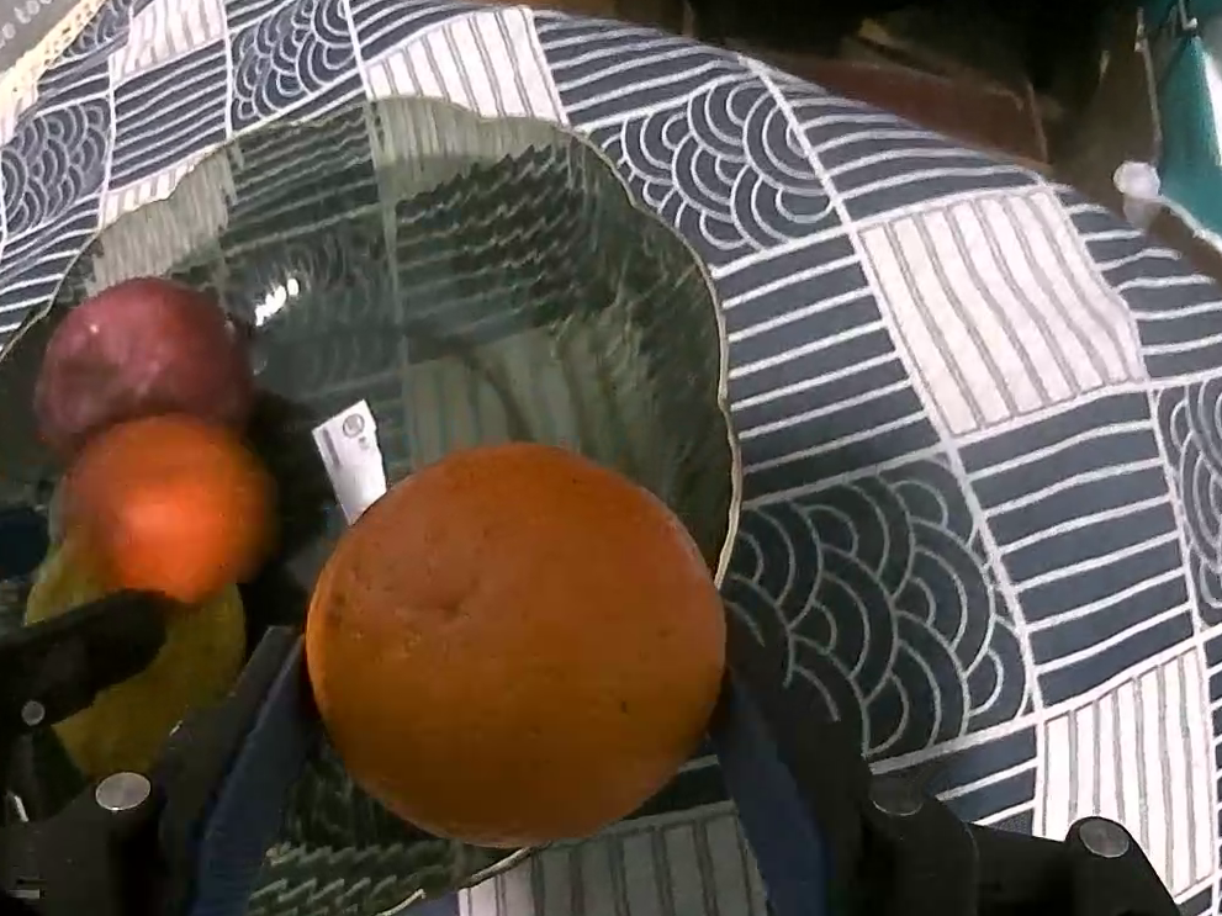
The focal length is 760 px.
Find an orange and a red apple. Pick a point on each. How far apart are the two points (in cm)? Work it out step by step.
Orange: pixel (516, 626), depth ≈ 8.9 cm
Red apple: pixel (146, 348), depth ≈ 19.8 cm
Gap in the image plane ≈ 11.5 cm
Depth gap = 19.8 - 8.9 = 10.9 cm
Total distance = √(gap in the image plane² + depth gap²) = √(11.5² + 10.9²) = 15.8 cm
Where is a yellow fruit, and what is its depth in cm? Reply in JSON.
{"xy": [125, 726], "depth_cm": 16.1}
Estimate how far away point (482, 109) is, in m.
0.26
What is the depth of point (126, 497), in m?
0.17
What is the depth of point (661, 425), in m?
0.20
